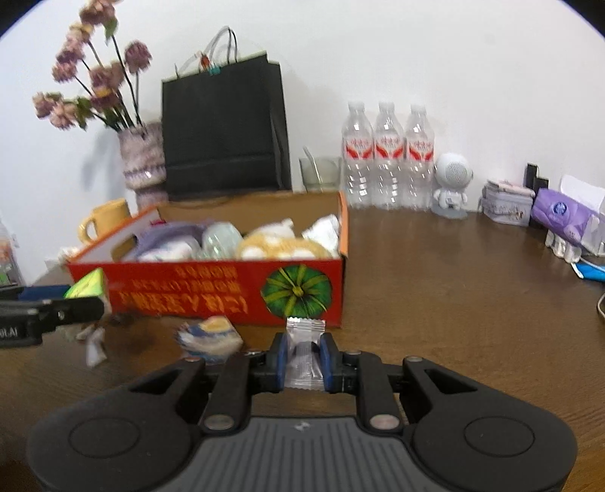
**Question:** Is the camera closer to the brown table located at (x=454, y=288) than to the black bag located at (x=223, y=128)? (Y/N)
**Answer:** Y

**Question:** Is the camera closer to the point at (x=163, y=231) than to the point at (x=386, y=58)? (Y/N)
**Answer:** Y

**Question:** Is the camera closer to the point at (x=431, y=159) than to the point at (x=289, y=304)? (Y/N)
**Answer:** N

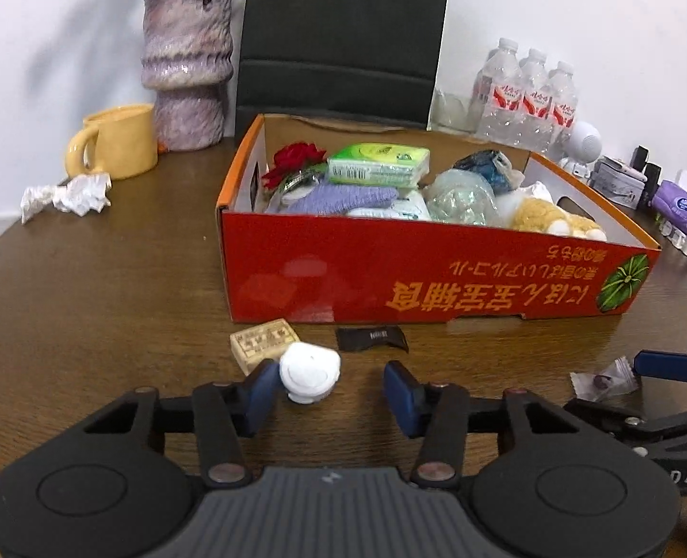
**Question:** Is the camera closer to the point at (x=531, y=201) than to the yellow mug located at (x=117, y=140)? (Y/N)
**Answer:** Y

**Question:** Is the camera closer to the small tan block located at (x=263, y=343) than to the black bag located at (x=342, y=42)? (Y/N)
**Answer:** Y

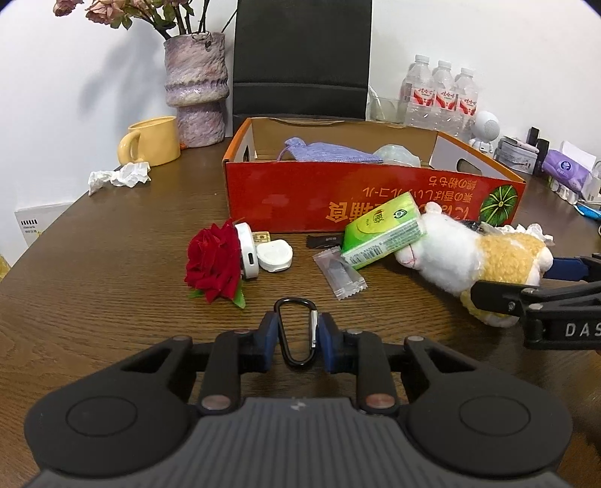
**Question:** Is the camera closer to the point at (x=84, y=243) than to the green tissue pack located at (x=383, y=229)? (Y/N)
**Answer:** N

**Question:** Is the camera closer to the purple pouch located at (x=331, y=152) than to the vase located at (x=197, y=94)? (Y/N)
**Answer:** Y

